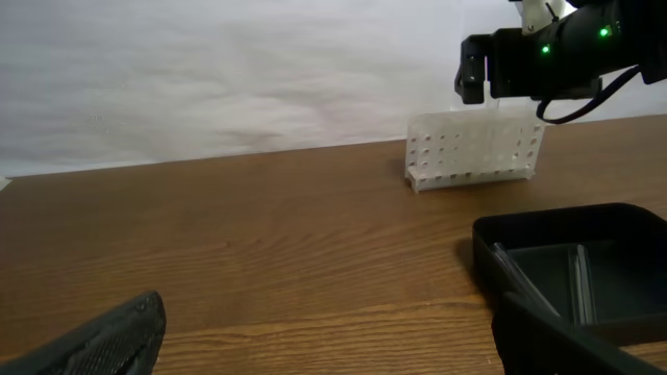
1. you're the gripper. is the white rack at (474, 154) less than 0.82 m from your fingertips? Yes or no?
Yes
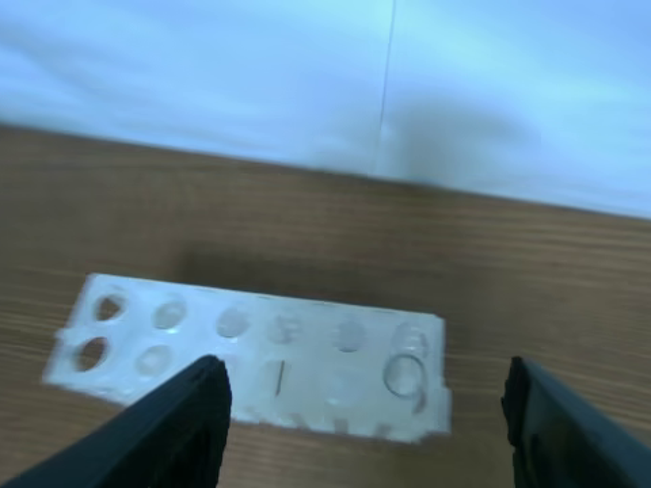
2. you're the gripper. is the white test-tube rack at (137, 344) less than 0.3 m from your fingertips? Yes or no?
Yes
